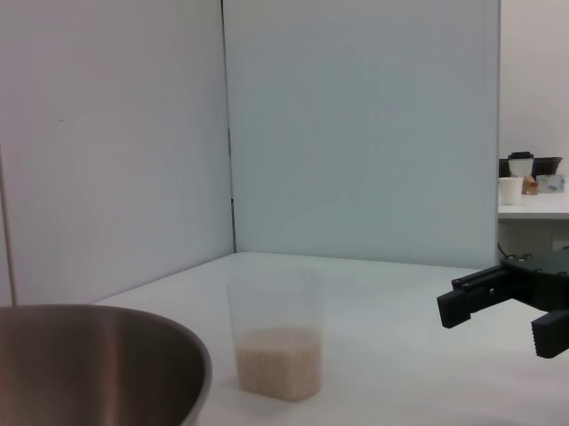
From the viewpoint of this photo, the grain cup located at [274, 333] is 352 mm away.
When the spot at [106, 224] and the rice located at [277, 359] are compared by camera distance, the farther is the spot at [106, 224].
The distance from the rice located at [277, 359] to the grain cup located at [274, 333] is 21 mm.
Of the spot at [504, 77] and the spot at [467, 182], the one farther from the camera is the spot at [504, 77].
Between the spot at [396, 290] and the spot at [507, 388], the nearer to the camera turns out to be the spot at [507, 388].
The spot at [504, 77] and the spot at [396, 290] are 2259 mm apart.
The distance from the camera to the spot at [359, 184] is 786 mm.
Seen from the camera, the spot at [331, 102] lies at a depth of 789 mm.
